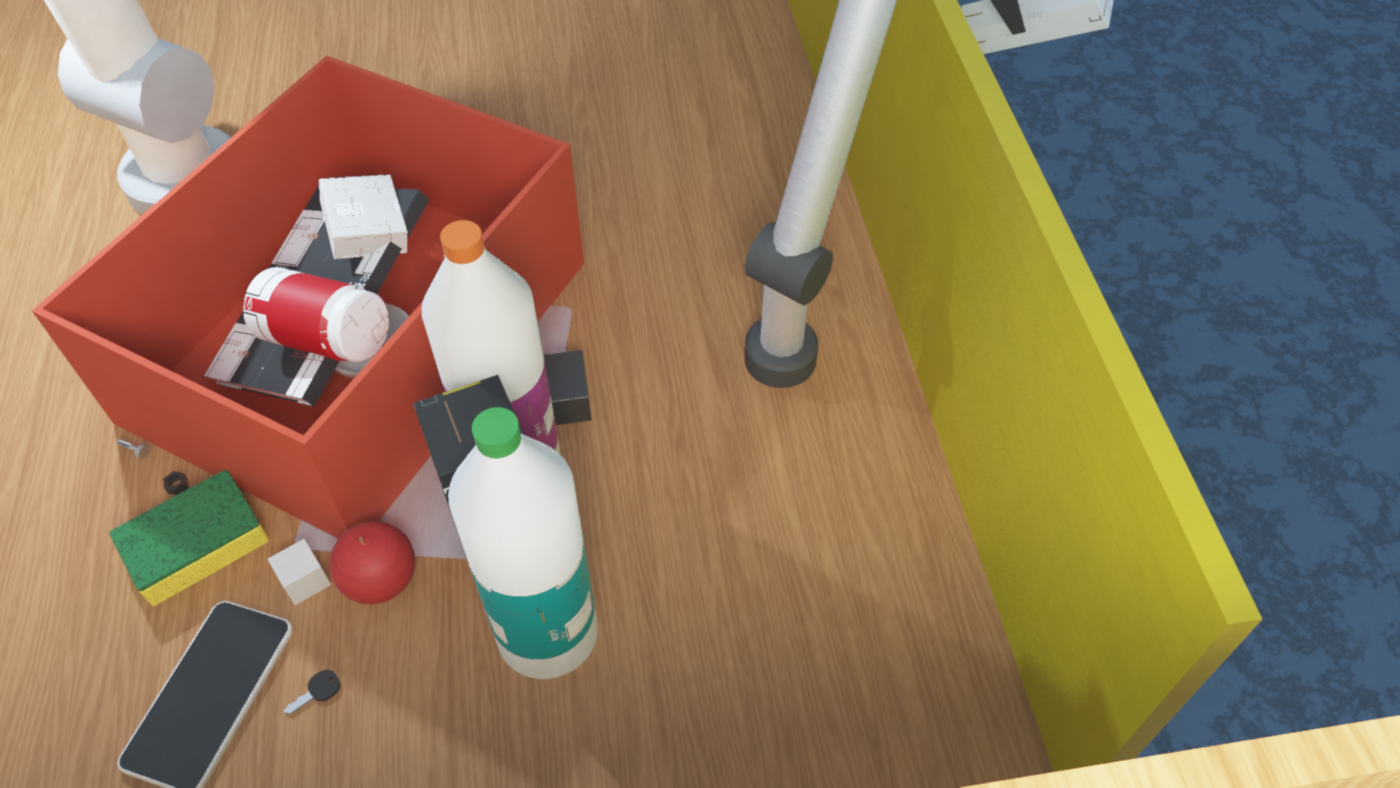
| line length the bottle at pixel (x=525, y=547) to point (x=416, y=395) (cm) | 29.9 |
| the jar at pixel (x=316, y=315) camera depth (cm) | 100.1 |
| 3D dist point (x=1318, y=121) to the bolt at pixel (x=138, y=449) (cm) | 269.5 |
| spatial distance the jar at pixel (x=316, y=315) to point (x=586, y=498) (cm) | 29.4 |
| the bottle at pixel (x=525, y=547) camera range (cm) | 78.0 |
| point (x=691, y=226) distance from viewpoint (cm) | 127.9 |
